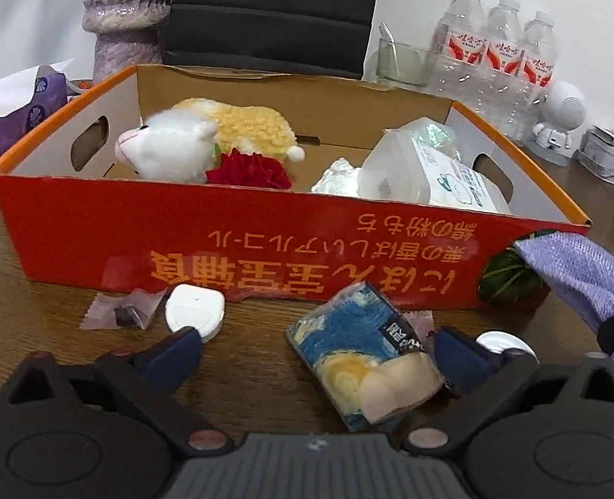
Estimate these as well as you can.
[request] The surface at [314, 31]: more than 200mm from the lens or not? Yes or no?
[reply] yes
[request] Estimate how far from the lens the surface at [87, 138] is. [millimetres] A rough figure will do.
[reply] 234mm
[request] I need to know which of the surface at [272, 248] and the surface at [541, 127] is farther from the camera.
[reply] the surface at [541, 127]
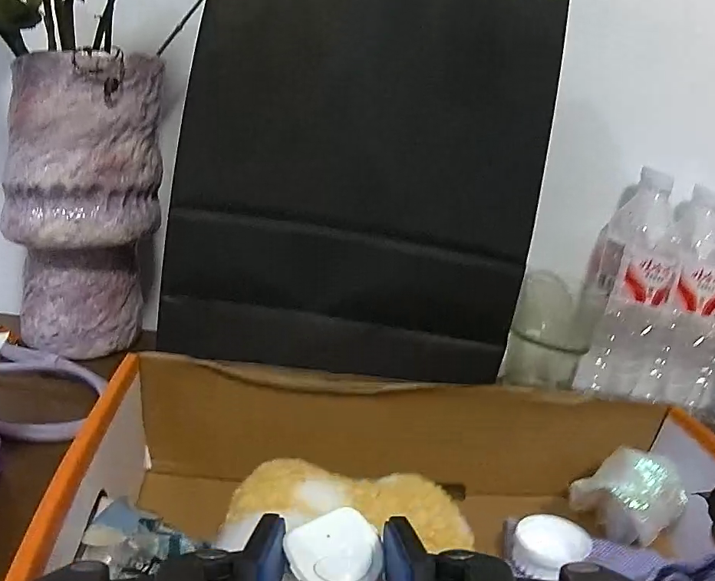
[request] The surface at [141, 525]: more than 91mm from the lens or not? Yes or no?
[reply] yes
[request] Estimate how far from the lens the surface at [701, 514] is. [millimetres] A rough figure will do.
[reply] 273mm
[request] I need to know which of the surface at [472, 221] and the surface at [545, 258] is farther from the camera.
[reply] the surface at [545, 258]
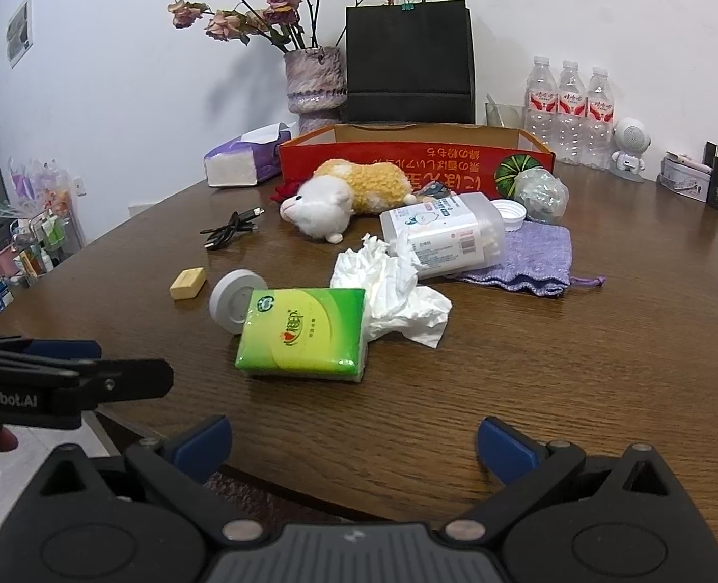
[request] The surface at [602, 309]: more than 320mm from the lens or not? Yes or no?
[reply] no
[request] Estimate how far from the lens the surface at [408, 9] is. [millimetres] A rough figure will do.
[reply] 592mm
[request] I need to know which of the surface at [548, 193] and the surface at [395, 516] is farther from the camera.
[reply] the surface at [548, 193]
